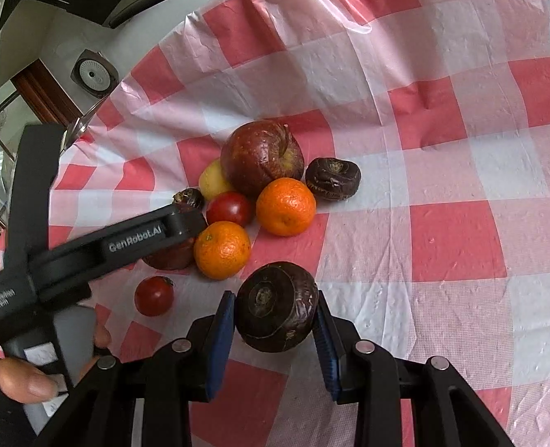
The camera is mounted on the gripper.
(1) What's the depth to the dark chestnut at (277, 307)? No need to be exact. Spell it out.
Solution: Ten centimetres.
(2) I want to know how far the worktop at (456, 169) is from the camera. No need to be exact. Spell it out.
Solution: Fourteen centimetres.
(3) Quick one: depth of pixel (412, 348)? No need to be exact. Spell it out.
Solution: Nine centimetres.
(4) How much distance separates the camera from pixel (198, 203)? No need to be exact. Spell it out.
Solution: Twenty-six centimetres.
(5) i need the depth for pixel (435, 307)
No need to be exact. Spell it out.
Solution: Ten centimetres.
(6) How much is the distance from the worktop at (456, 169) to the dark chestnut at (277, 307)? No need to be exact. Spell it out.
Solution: Fifteen centimetres.
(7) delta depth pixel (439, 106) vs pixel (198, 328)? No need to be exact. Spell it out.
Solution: Six centimetres.
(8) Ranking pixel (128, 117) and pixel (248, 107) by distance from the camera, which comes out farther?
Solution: Pixel (128, 117).
